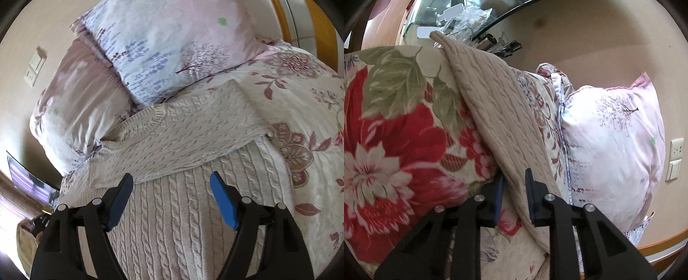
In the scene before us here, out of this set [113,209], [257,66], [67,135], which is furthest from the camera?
[67,135]

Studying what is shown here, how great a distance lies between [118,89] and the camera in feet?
1.100

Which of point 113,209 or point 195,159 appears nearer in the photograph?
point 113,209

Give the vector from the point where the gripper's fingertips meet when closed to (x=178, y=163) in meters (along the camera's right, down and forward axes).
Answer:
(0.010, 0.001, 0.080)

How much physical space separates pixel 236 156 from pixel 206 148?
0.049m

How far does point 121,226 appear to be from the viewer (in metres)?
0.190

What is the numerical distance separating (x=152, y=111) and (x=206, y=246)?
0.306m

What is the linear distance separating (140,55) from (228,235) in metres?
0.370

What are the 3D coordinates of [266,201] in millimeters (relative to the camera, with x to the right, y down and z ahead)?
(106, 68, 108)

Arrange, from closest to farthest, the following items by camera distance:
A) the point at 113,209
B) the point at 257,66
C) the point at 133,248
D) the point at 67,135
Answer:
the point at 113,209, the point at 133,248, the point at 257,66, the point at 67,135

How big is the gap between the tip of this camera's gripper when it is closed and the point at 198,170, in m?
0.068

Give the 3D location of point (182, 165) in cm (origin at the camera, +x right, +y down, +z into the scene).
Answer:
(1.8, 4.0, 20.2)

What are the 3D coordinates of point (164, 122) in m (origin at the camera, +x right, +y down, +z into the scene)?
(-0.016, -0.040, 0.293)

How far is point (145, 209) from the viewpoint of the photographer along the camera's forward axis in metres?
0.189

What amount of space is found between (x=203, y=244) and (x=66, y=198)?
57.3 cm

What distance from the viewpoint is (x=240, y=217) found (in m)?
0.061

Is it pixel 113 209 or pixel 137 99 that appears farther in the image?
pixel 137 99

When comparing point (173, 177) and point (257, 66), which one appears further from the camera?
point (257, 66)

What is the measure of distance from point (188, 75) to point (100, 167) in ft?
1.138

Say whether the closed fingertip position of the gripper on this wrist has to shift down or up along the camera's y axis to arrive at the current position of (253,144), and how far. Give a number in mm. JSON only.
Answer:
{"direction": "up", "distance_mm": 31}

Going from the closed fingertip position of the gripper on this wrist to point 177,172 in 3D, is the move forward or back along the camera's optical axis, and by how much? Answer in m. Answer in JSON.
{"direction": "forward", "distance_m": 0.071}

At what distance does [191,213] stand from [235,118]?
0.154 metres

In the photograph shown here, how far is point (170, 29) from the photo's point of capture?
8.51 inches

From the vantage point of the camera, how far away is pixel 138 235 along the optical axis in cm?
16.4

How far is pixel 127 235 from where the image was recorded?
0.171 meters

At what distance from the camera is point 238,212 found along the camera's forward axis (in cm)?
6.5

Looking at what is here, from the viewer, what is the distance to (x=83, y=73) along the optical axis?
27.4cm
